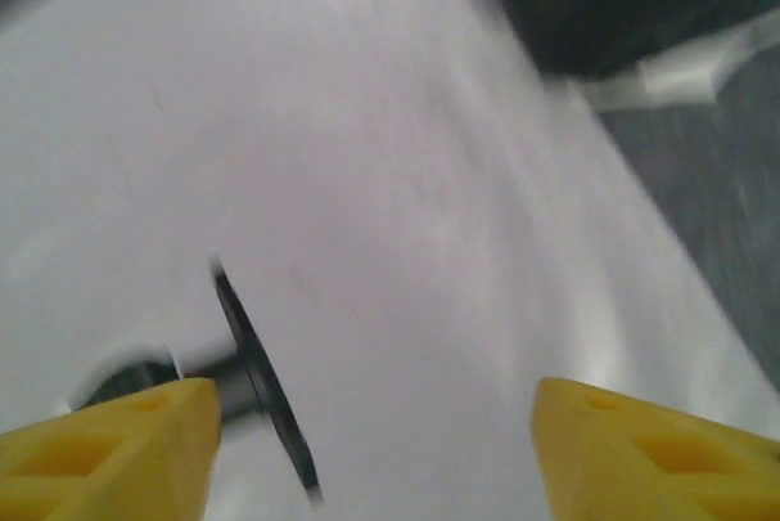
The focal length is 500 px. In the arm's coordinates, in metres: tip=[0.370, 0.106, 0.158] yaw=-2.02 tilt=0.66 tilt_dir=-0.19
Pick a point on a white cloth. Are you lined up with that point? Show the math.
White cloth: at (407, 229)
Where the gripper would land, going straight down: (435, 343)
Offset right in the image ≈ -0.012 m
Offset up in the image ≈ 0.054 m
Image right, in the arm's axes = (cos(yaw), sin(yaw)) = (cos(-2.02), sin(-2.02)) = (-0.434, -0.901)
Image up, in the arm's axes = (-sin(yaw), cos(yaw)) = (0.901, -0.434)
Move = offset right × image right + offset up × image up = -0.012 × (-0.434, -0.901) + 0.054 × (0.901, -0.434) = (0.054, -0.013) m
Target = tip + move = (0.370, 0.106) + (0.054, -0.013) = (0.424, 0.093) m
Distance to move = √(0.054² + (-0.013)²) = 0.056 m
Lined up (within 0.02 m)? 0.056 ≥ 0.02, so no
